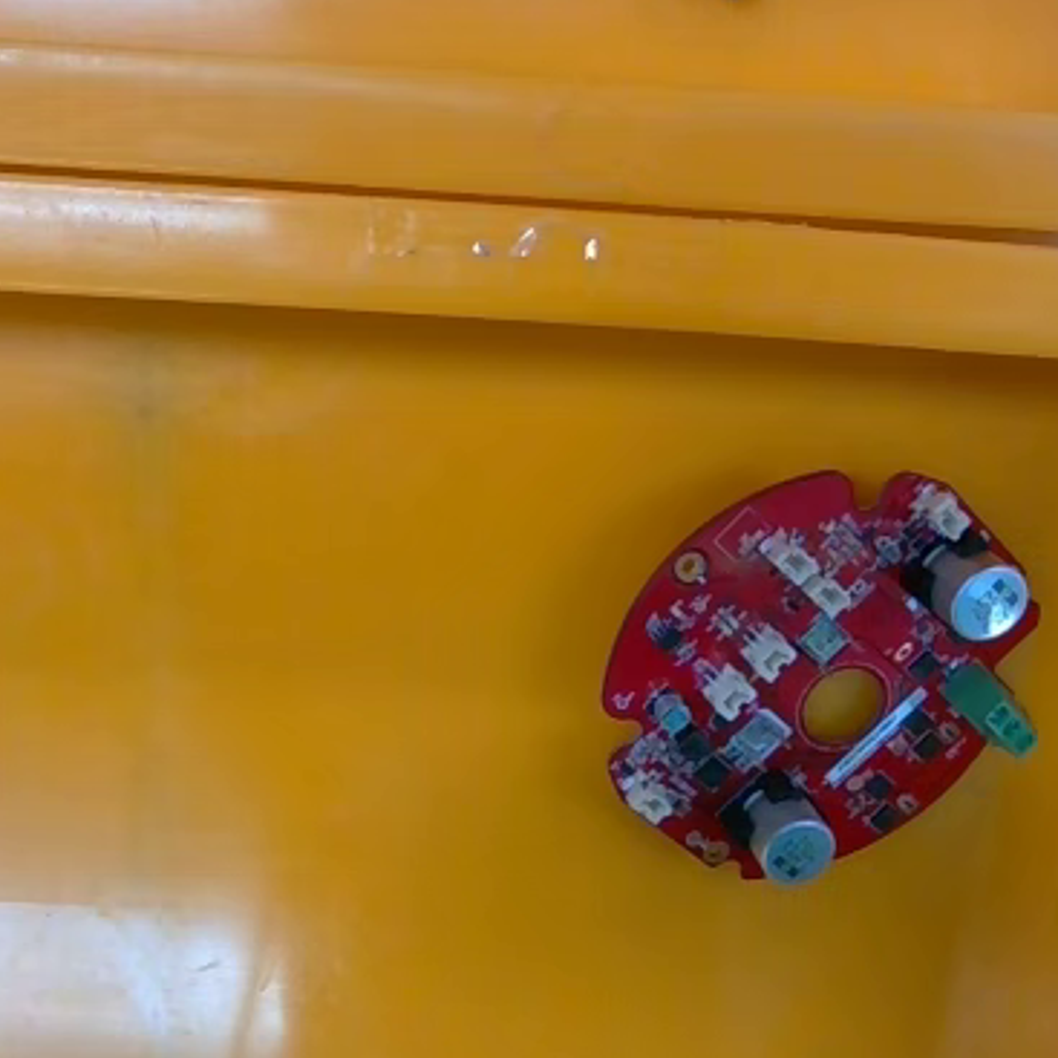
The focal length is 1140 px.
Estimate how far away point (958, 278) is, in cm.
15.6
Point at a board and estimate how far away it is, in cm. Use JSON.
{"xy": [817, 673], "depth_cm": 23.1}
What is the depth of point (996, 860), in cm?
26.2
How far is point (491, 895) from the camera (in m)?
0.258
